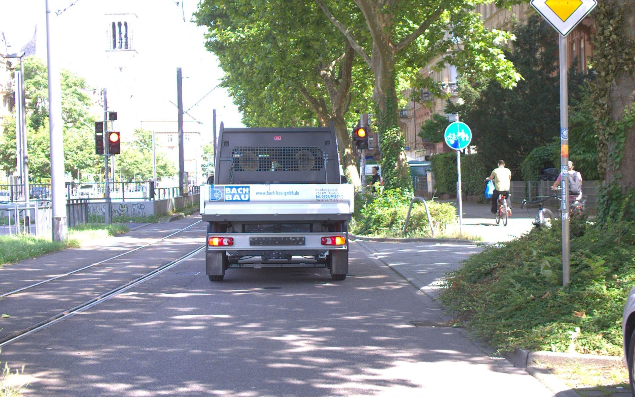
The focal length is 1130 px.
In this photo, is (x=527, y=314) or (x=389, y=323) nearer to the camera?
(x=527, y=314)

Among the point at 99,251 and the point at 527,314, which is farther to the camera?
the point at 99,251

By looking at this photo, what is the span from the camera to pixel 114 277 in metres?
17.4

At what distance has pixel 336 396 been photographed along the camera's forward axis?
7757 mm

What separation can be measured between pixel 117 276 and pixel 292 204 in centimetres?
383

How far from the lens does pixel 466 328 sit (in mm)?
11102

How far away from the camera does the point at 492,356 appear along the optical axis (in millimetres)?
9444

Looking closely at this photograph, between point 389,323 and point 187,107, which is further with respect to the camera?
point 187,107

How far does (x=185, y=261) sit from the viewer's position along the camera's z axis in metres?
20.5

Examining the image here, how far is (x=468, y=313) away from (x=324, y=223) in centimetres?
438

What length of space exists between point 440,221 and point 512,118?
2212 centimetres

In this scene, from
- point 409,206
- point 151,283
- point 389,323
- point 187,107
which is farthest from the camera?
point 187,107

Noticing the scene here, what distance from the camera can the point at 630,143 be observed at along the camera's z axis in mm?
11010

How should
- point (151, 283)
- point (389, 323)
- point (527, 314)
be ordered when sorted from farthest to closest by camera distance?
point (151, 283), point (389, 323), point (527, 314)

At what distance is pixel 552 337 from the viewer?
887 centimetres

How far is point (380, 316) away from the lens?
12321 mm

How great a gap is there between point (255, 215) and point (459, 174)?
150 feet

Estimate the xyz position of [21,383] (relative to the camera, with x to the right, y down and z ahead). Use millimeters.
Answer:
(-1977, 1264, 7608)

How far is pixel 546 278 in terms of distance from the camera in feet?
32.8

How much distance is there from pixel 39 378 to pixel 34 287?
758cm

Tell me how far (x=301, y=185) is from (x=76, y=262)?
23.5 ft

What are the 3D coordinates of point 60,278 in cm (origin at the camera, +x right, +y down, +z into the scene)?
(-397, 129, 1762)

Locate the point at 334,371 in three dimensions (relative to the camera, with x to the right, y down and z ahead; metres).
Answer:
(0.15, 1.38, 8.86)
